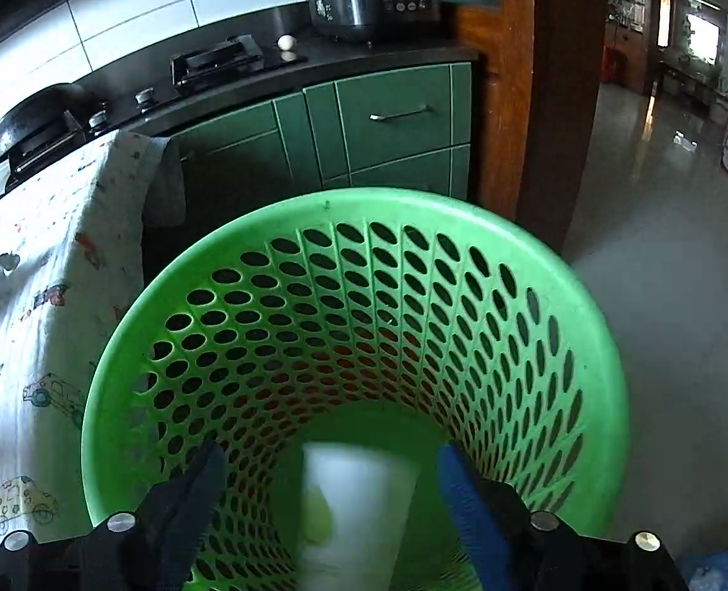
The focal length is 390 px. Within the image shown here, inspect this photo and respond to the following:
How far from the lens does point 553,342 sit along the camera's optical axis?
0.197 m

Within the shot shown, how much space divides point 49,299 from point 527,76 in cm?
87.0

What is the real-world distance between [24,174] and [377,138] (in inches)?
29.59

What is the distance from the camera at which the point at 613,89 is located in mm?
3205

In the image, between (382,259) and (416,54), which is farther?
(416,54)

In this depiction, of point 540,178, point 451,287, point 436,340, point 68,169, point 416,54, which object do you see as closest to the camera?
point 451,287

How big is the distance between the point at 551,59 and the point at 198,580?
3.123 feet

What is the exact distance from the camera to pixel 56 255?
23.9cm

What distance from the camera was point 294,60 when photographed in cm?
66.5

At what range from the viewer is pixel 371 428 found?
1.203 feet

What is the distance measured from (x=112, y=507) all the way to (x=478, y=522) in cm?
14.9

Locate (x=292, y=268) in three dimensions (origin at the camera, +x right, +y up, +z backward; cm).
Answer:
(-5.2, 2.0, -28.0)

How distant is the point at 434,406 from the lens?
358 millimetres

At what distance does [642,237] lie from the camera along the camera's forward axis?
1408mm

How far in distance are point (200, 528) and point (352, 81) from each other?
2.470 feet

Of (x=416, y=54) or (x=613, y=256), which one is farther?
(x=613, y=256)

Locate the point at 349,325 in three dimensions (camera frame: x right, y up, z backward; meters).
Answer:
(-0.012, -0.025, -0.326)

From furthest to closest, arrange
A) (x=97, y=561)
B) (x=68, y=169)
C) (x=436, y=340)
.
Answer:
(x=68, y=169) > (x=436, y=340) > (x=97, y=561)

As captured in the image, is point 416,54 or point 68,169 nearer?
point 68,169

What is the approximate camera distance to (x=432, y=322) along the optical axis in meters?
0.299

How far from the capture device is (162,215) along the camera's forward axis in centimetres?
61.3

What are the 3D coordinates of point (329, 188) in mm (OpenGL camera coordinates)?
(-69, 230, -801)

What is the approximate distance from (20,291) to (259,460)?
0.836ft
